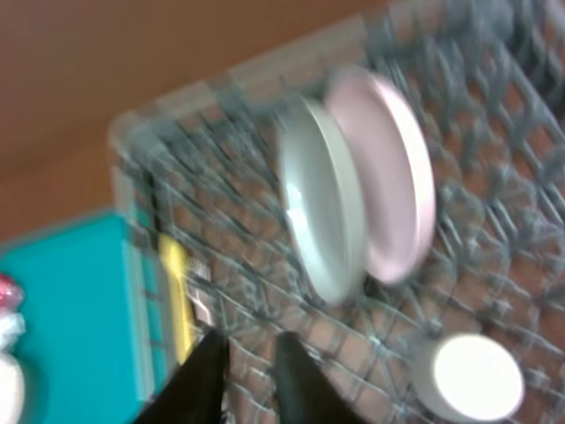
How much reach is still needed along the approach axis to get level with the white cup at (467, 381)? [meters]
0.123

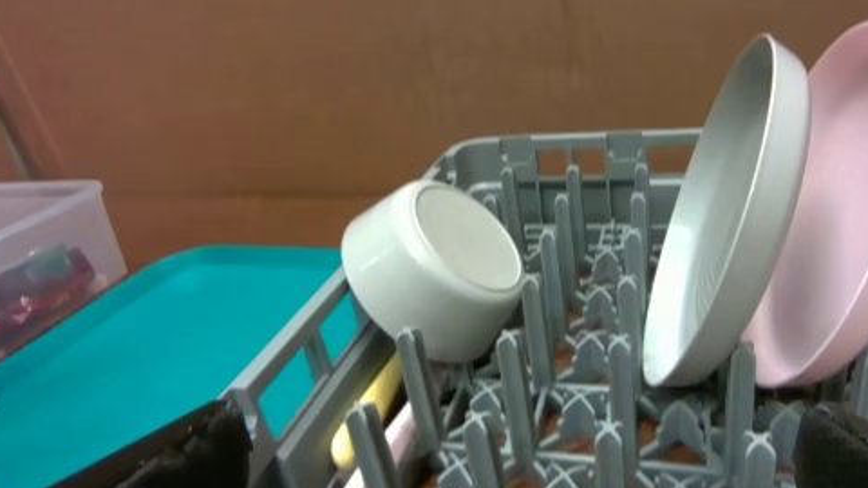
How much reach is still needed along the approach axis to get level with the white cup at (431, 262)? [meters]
0.206

